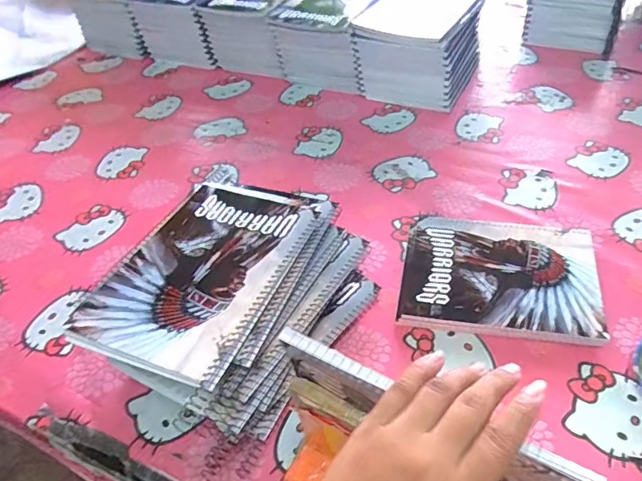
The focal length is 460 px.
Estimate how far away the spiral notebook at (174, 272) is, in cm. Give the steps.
Endpoints: (121, 361), (287, 197)
Physical size: about 21.8 cm
Size in the image = sqrt((287 - 121)^2 + (361 - 197)^2) = 233 px
Depth = focal length * physical size / size in the image = 460 * 21.8 / 233 = 43.0 cm
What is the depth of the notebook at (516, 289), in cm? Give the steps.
Endpoints: (402, 272), (602, 295)
Physical size: about 22.2 cm
Size in the image = sqrt((602 - 402)^2 + (295 - 272)^2) = 201 px
Depth = focal length * physical size / size in the image = 460 * 22.2 / 201 = 50.8 cm
